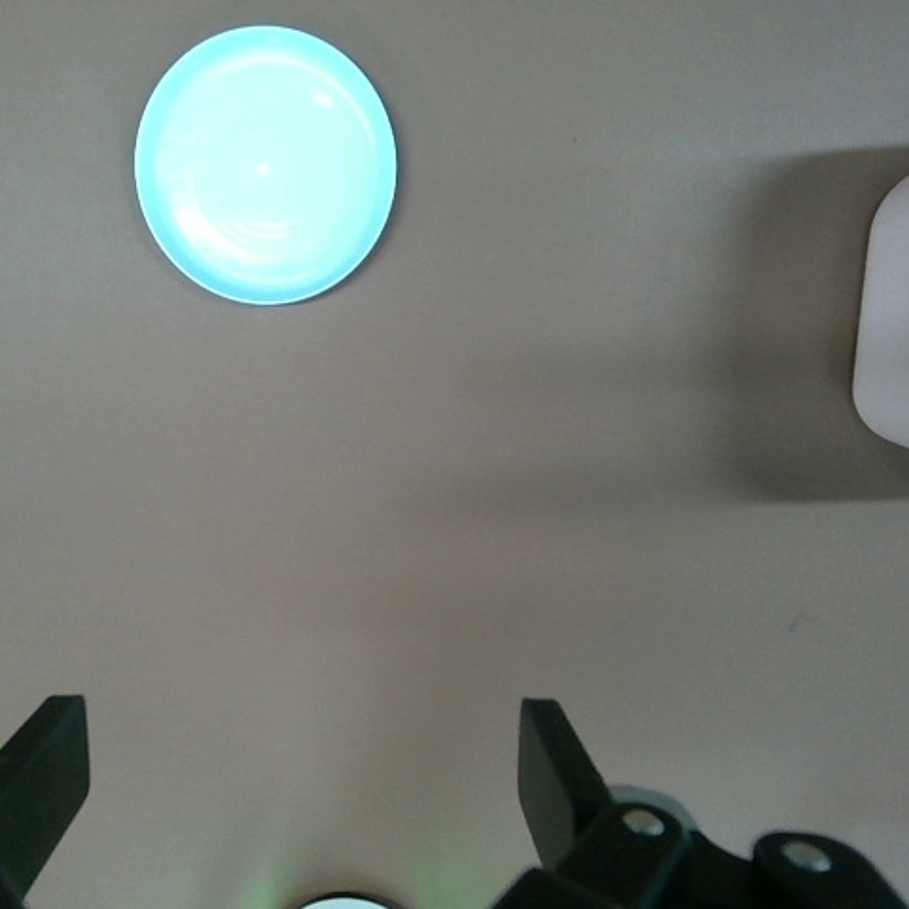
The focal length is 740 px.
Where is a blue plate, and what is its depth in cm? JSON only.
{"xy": [264, 165], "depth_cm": 52.4}
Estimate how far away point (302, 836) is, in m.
0.66
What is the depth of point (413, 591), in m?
0.60
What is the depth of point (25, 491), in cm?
59.4
